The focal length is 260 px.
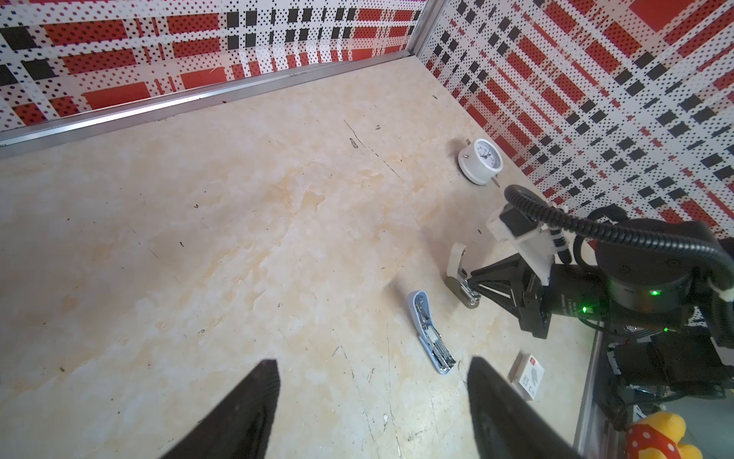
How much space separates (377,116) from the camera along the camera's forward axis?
52.7cm

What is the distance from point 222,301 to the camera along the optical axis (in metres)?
0.29

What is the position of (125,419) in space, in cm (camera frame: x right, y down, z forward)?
(-21.3, 15.5, 22.1)

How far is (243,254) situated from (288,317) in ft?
0.30

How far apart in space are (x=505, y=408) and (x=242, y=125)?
1.450 feet

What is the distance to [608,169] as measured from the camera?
1.980 feet

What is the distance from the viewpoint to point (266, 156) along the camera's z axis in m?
0.39

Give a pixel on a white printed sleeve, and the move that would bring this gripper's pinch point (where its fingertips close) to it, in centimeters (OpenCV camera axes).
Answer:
(526,375), offset (22.6, 15.4, 28.6)

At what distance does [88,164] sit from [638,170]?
37.53 inches

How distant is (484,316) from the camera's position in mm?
417

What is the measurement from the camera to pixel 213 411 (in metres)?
0.07

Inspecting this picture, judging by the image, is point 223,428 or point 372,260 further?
point 372,260

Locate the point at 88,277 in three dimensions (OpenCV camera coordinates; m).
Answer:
(-0.277, 0.047, 0.251)

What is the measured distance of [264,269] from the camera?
1.042 ft

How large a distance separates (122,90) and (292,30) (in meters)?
0.28

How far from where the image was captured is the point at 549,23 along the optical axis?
55.6cm

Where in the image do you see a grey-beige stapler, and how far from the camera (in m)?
(455, 274), 0.391 m

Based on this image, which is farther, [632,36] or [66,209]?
[632,36]

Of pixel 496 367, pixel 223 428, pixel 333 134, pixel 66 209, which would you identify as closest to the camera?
pixel 223 428
